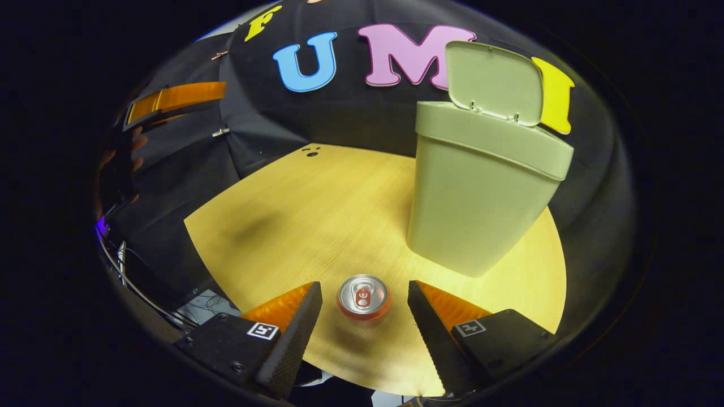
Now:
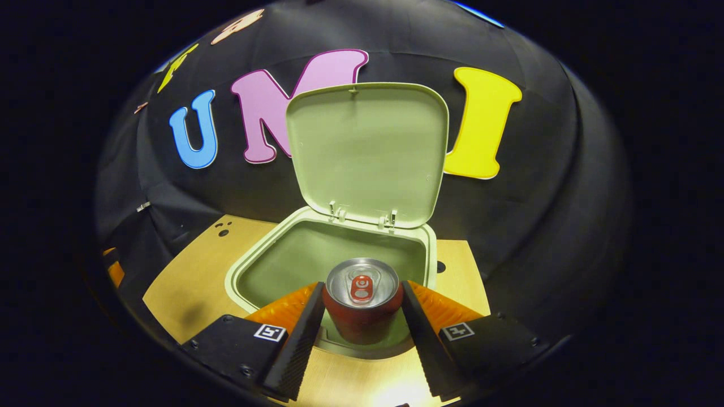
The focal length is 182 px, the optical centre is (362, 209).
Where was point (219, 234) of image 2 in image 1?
[307, 155]
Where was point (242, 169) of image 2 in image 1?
[357, 92]
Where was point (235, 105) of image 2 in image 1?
[361, 44]
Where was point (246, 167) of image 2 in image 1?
[363, 89]
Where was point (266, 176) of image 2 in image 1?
[383, 99]
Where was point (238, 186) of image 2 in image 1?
[346, 109]
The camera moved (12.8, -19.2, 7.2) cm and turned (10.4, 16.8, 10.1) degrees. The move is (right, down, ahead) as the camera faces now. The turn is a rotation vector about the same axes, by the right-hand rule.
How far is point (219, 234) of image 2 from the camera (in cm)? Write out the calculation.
Same point in image 1: (307, 155)
Lens distortion: too large to triangulate
Depth by eye ≈ 60.4 cm
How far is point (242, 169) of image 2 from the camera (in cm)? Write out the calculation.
Same point in image 1: (357, 92)
Lens distortion: too large to triangulate
Depth by eye ≈ 44.9 cm
